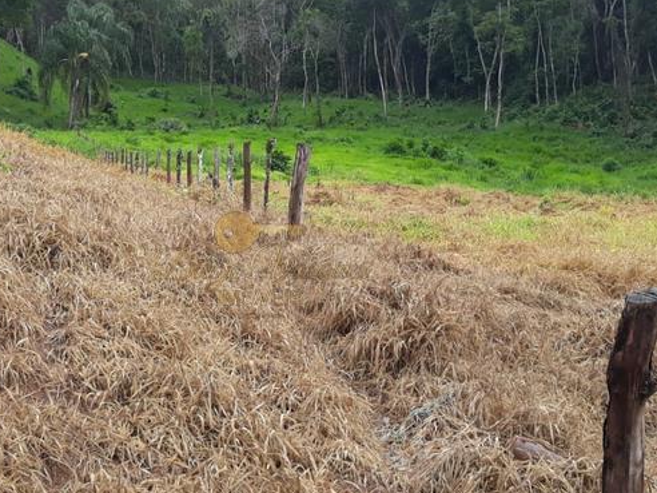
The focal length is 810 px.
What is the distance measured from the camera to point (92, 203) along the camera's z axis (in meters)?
9.14

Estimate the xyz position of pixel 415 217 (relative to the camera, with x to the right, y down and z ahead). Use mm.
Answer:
(1625, -549, 15557)

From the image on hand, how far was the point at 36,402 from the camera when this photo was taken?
476 centimetres

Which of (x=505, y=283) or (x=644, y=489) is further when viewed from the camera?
(x=505, y=283)

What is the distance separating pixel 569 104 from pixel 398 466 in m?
40.8

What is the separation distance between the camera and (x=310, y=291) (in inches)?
311

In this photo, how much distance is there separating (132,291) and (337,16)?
148 ft

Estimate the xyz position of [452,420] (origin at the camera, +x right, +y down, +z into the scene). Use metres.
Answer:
(0.83, 1.19, 5.61)

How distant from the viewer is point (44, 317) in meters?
5.88

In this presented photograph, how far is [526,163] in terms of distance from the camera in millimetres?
31632

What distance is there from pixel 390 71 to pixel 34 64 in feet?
74.1

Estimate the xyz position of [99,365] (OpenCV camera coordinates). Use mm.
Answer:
(-1532, 794, 5285)

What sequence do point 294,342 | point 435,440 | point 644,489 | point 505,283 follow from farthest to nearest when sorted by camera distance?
1. point 505,283
2. point 294,342
3. point 435,440
4. point 644,489

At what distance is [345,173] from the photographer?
25509mm

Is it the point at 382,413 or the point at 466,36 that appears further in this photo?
the point at 466,36

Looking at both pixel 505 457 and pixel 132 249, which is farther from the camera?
pixel 132 249

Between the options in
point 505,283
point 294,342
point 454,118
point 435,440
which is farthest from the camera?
point 454,118

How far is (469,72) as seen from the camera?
159 ft

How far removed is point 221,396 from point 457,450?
1.51 m

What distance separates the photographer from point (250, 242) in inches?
365

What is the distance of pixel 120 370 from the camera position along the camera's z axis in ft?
17.3

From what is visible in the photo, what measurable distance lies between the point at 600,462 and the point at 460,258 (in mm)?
5823

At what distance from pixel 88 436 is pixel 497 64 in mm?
45281
